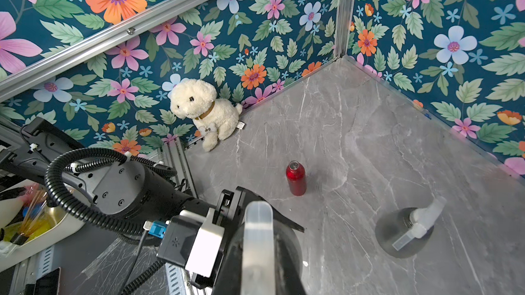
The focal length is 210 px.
If the gripper were to line up with the red bottle, would it shift left or right? Right
whats the distance gripper tips -> the whitish spray nozzle
No need to be exact. 23 mm
